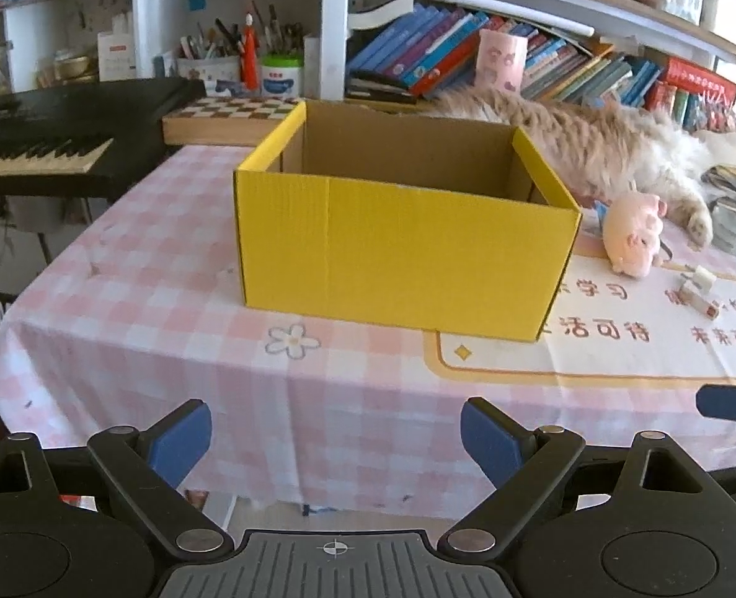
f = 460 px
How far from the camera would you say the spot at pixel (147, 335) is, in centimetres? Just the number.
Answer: 32.3
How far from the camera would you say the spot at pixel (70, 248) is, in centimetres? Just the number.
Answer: 40.6
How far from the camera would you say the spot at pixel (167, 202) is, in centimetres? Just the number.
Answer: 49.6
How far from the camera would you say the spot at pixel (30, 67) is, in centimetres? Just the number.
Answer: 82.4
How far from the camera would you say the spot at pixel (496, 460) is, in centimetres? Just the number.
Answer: 11.2
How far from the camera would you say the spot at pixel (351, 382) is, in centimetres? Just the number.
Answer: 31.1
